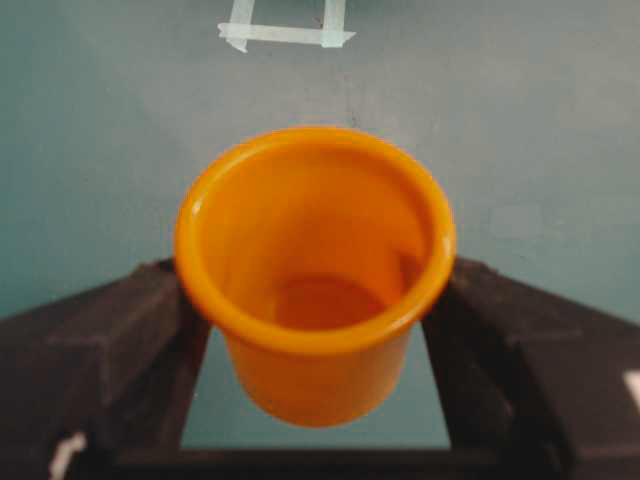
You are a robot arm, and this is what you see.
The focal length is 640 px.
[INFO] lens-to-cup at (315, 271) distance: 16.5 centimeters.
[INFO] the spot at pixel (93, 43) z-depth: 35.6 centimeters.
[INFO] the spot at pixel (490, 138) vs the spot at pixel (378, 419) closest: The spot at pixel (378, 419).
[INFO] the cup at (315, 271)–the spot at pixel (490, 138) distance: 19.7 centimeters.
